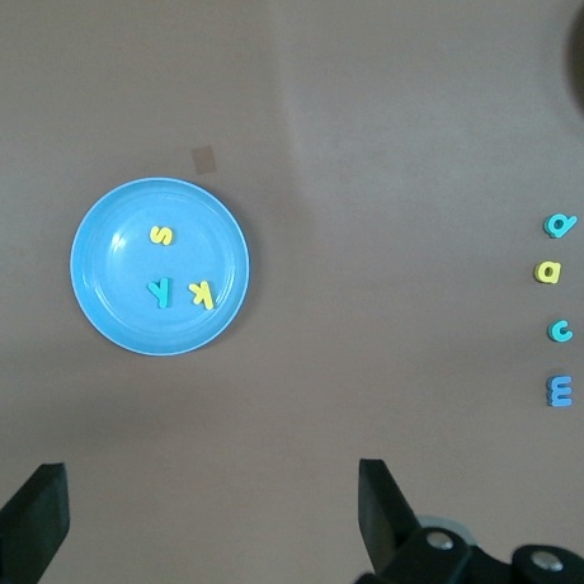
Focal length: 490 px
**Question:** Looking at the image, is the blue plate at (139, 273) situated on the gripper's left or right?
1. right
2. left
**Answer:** 2. left

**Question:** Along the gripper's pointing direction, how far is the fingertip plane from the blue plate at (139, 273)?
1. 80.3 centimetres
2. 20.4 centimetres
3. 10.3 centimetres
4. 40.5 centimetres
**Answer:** 4. 40.5 centimetres

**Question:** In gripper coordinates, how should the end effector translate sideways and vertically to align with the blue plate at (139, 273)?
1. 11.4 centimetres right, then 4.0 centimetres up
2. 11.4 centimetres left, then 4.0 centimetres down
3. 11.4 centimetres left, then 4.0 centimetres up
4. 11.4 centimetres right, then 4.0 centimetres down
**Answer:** 3. 11.4 centimetres left, then 4.0 centimetres up

